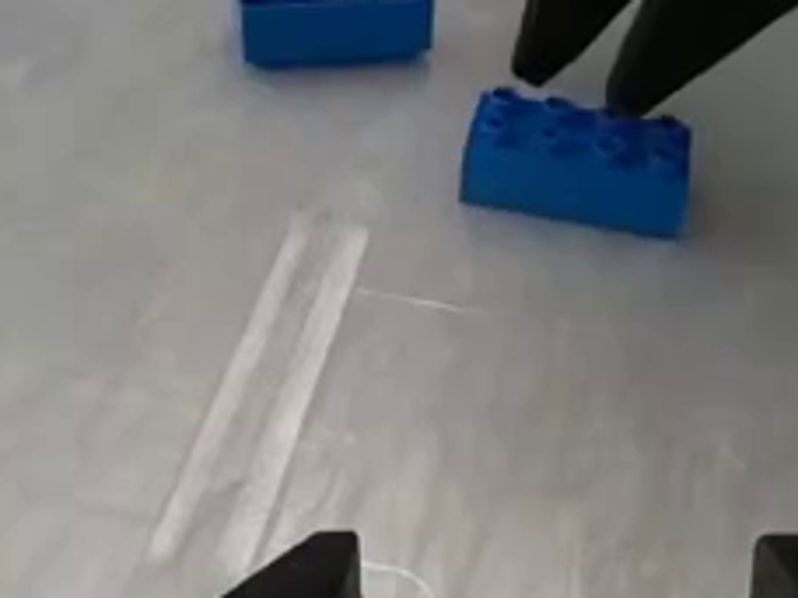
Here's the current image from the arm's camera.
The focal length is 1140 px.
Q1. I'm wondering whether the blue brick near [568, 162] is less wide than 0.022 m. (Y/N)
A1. N

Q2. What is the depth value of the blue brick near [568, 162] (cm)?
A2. ~32.2 cm

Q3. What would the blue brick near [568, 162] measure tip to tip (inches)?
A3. ~2.5 in

